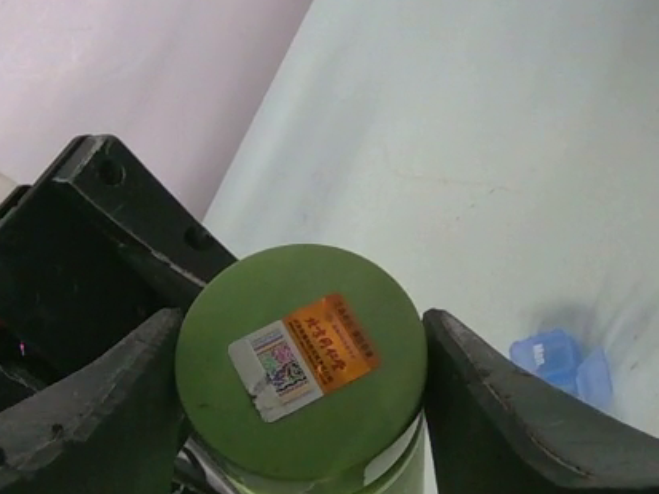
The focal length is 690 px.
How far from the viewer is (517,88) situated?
1.838 feet

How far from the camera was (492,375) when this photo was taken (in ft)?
0.345

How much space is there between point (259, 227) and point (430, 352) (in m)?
0.601

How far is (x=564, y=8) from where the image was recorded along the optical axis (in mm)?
557

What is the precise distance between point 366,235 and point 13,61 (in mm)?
397

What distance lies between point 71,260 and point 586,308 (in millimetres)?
350

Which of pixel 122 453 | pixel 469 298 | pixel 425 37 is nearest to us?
pixel 122 453

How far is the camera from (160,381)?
11.9 cm

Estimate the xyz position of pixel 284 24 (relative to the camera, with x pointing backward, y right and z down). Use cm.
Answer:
(-85.7, -5.7, -27.8)

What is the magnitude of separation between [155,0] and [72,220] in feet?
2.034

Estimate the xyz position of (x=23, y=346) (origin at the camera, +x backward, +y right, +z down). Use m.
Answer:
(-0.198, -0.090, 0.029)

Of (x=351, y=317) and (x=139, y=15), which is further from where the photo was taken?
(x=139, y=15)

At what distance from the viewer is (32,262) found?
0.639ft

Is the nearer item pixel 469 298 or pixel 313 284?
pixel 313 284

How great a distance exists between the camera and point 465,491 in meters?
0.110

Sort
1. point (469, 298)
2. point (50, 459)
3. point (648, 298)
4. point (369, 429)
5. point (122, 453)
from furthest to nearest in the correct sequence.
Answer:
point (469, 298) → point (648, 298) → point (369, 429) → point (122, 453) → point (50, 459)

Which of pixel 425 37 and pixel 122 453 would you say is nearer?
pixel 122 453

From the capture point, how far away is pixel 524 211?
0.512 m

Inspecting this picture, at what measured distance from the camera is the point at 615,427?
86 millimetres

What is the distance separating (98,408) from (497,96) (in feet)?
1.741

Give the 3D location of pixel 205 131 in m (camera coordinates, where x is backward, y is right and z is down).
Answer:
(-0.825, -0.151, -0.140)

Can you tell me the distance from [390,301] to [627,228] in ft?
1.217

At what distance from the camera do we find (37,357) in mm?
200
